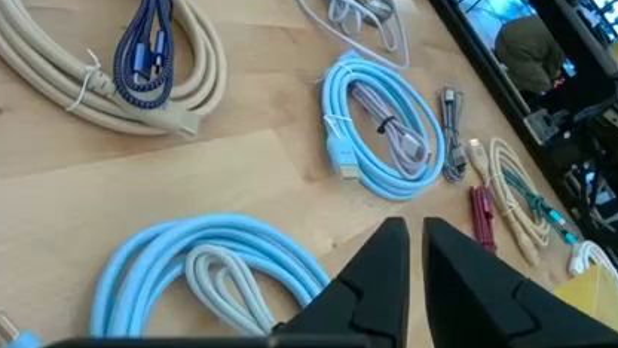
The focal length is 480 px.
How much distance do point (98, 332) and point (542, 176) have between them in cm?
70.2

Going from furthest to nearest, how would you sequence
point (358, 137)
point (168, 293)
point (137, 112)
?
1. point (358, 137)
2. point (137, 112)
3. point (168, 293)

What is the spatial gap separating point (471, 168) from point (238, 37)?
31.8cm

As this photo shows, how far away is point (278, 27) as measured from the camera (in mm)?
425

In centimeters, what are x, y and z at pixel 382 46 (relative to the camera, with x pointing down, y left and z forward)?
(-15.0, -8.7, 55.6)

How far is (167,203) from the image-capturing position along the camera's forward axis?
26.6 cm

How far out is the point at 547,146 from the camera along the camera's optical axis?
0.750 m

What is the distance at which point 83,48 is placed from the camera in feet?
0.921

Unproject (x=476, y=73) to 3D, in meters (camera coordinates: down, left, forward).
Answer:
(-0.167, -0.279, 0.769)

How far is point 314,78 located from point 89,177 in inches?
8.85

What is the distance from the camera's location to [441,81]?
638 millimetres

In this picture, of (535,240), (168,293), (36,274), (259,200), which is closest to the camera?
(36,274)

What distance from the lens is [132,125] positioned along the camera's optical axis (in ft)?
0.895

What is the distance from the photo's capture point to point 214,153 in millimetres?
304

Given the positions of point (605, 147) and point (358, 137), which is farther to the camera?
point (605, 147)

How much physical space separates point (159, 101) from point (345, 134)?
0.159 meters

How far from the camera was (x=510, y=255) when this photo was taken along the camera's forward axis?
19.94 inches

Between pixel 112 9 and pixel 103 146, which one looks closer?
pixel 103 146

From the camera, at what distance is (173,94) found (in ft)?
0.972

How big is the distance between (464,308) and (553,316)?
0.015m

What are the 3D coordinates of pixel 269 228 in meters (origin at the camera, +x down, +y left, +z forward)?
(0.031, 0.021, 0.281)

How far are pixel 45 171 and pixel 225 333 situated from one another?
0.113m
